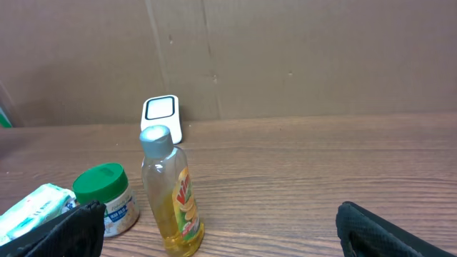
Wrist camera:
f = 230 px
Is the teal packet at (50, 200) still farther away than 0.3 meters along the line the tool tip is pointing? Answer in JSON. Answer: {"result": false}
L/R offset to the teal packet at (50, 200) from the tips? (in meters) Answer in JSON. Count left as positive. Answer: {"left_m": 0.243}
